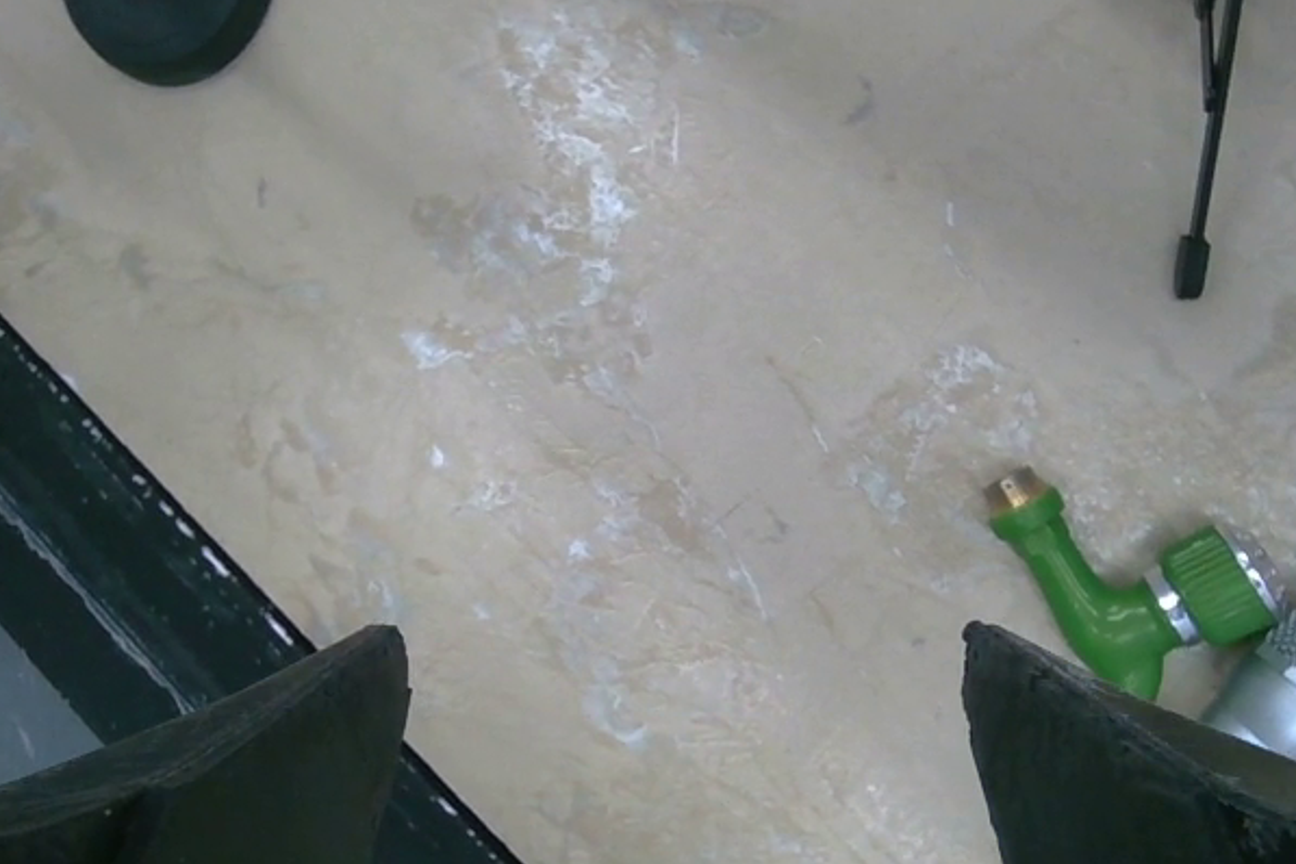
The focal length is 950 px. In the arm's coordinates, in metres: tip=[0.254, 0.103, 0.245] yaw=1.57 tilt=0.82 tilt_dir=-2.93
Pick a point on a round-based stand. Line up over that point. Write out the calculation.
Round-based stand: at (168, 3)
Spot straight below the gripper: (821, 538)
Offset right in the image: about -0.292 m
Offset up in the image: about 0.239 m
Image right, in the arm's axes = (cos(yaw), sin(yaw)) = (cos(1.57), sin(1.57)) = (0.001, 1.000)
Image up, in the arm's axes = (-sin(yaw), cos(yaw)) = (-1.000, 0.001)
Move = offset right * image right + offset up * image up = -0.292 * (0.001, 1.000) + 0.239 * (-1.000, 0.001) = (-0.239, -0.292) m
New position = tip + move = (0.254, 0.103) + (-0.239, -0.292) = (0.015, -0.189) m
Length of the move = sqrt((-0.239)^2 + (-0.292)^2) = 0.377 m
Lined up already (within 0.02 m)? 0.377 >= 0.02, so no
